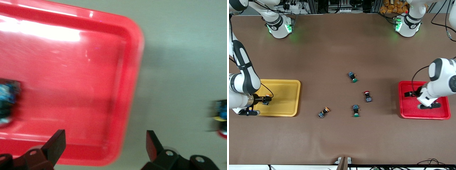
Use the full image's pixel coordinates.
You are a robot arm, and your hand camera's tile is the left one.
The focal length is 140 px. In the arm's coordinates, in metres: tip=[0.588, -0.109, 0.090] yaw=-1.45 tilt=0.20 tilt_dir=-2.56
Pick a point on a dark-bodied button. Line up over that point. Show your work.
Dark-bodied button: pixel (6, 102)
Spot straight below the gripper: (104, 106)
Error right in the picture ≈ -0.153 m
Error up in the picture ≈ 0.026 m
Picture right, in the arm's axes = (cos(yaw), sin(yaw)) = (cos(-1.45), sin(-1.45)) = (0.121, -0.993)
Picture up, in the arm's axes = (-sin(yaw), cos(yaw)) = (0.993, 0.121)
Move = error right × picture right + error up × picture up = -0.153 × (0.121, -0.993) + 0.026 × (0.993, 0.121) = (0.007, 0.155) m
Target = tip + move = (0.588, -0.109) + (0.007, 0.155) = (0.595, 0.046) m
Length of the move = √(0.007² + 0.155²) = 0.155 m
Lined up before moving (within 0.02 m)? 0.155 ≥ 0.02, so no
